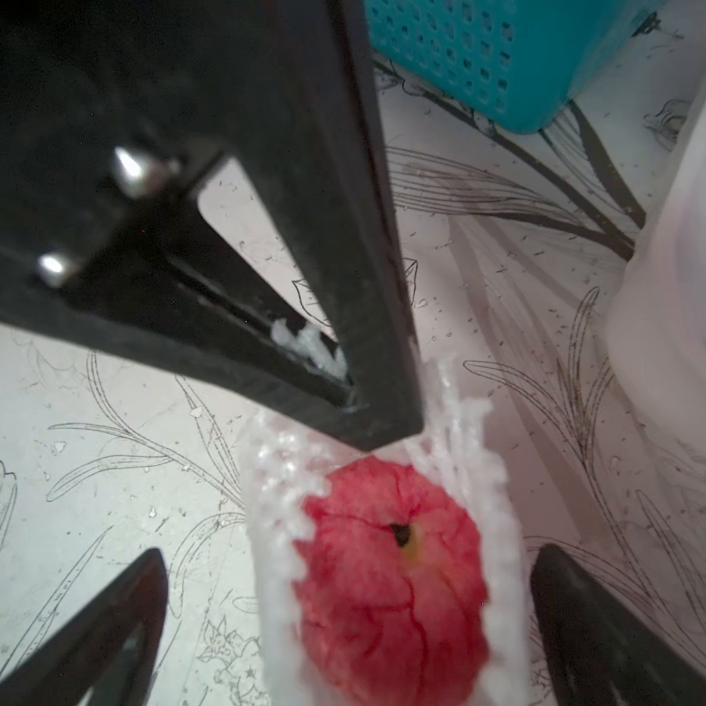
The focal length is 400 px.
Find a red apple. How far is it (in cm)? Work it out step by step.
Location: (391, 594)
Edge pixels: (296, 585), (483, 579)
Size in pixels = sqrt((483 - 296)^2 + (585 - 579)^2) = 187 px
True size: about 4.8 cm
Distance = focal length * true size / size in pixels = 400 * 4.8 / 187 = 10.3 cm
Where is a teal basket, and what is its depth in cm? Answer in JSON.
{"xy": [509, 55], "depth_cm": 17.8}
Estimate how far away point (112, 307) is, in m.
0.06
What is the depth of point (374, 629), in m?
0.10
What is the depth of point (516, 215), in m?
0.21
